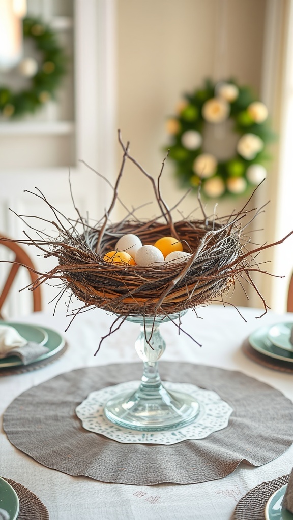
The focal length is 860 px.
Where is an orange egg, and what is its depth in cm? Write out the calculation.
Pixel: (119, 258)
Opposite edges: (104, 256), (134, 260)
Size in the image = √((134 - 104)² + (260 - 256)²) = 30 px
Real size ≈ 5.2 cm
Depth = focal length · real size / size in the image = 860 · 5.2 / 30 = 149.1 cm
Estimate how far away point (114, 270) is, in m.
1.360
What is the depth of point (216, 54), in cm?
360.4
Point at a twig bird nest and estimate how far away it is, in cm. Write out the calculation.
Pixel: (152, 278)
Opposite edges: (56, 271), (237, 257)
Size in the image = √((237 - 56)² + (271 - 257)²) = 182 px
Real size ≈ 29.1 cm
Depth = focal length · real size / size in the image = 860 · 29.1 / 182 = 137.5 cm
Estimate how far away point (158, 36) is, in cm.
354.3
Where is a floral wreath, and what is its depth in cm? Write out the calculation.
Pixel: (216, 113)
Opposite edges: (216, 196), (223, 82)
Size in the image = √((223 - 216)² + (196 - 82)²) = 114 px
Real size ≈ 45.5 cm
Depth = focal length · real size / size in the image = 860 · 45.5 / 114 = 343.2 cm
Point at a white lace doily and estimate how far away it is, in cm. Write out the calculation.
Pixel: (196, 429)
Opposite edges: (77, 415), (230, 414)
Size in the image = √((230 - 77)² + (415 - 414)²) = 153 px
Real size ≈ 26.7 cm
Depth = focal length · real size / size in the image = 860 · 26.7 / 153 = 150.1 cm
